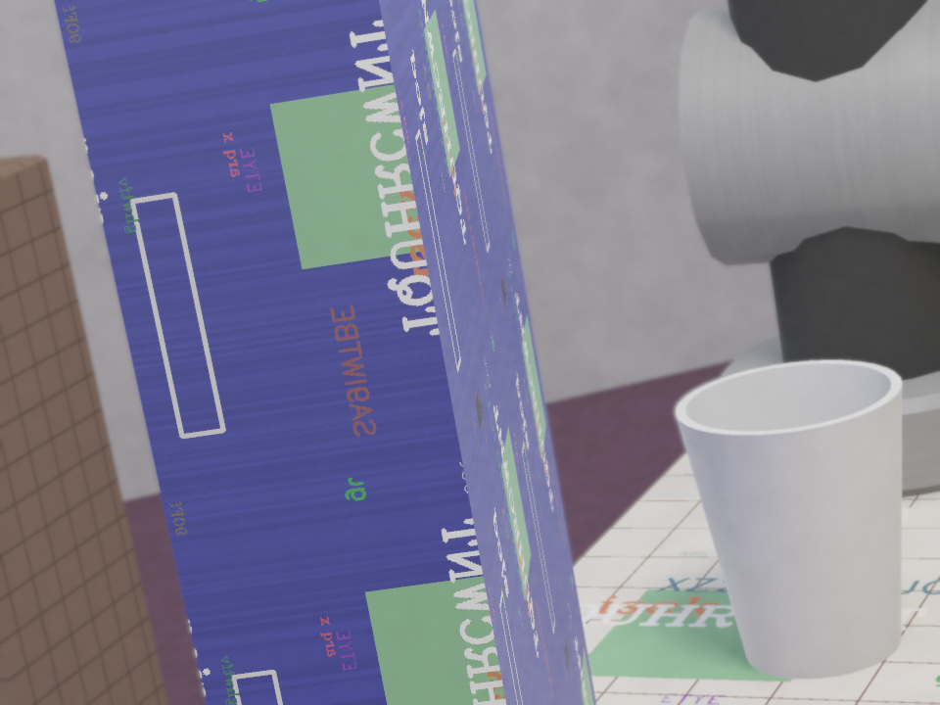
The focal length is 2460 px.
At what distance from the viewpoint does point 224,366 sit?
1.469 feet

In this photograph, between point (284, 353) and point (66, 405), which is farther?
point (66, 405)

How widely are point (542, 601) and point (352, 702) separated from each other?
10.5 cm

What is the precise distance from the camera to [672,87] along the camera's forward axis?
3378 mm

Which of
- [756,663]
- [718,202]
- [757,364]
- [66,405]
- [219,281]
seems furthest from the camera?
[66,405]

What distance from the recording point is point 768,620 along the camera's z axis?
715 millimetres

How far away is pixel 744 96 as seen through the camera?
83.7 centimetres

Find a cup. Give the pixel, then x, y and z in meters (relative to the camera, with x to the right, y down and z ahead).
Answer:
(804, 509), at (0.094, 0.044, 0.695)

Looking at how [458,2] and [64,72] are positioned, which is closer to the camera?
[458,2]

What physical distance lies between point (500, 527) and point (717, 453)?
0.21m

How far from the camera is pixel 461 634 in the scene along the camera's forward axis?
46.0 centimetres

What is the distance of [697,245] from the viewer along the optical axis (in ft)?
11.28

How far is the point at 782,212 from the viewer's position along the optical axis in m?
0.84

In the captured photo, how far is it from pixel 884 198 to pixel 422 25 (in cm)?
37.3

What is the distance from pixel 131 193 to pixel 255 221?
0.074ft

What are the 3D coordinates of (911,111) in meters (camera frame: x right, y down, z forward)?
(0.146, -0.080, 0.817)

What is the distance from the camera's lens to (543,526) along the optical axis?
59.2cm

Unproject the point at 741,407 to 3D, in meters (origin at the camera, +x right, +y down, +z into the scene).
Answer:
(0.082, 0.017, 0.745)
